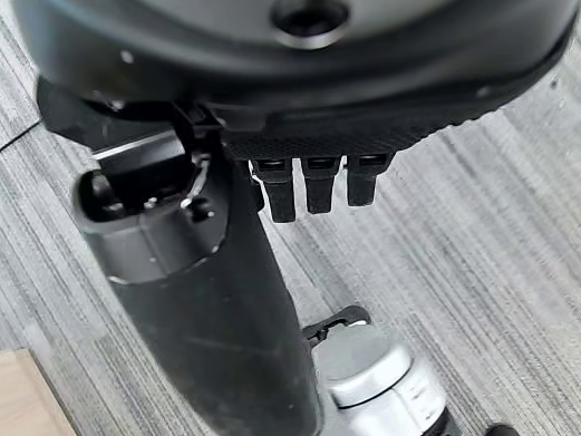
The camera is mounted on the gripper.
point (189, 161) depth estimate: 6.1 centimeters
depth to point (136, 435): 55.5 centimeters
point (263, 282) depth (from camera): 6.6 centimeters
deeper of point (2, 303) and point (236, 390): Point (2, 303)
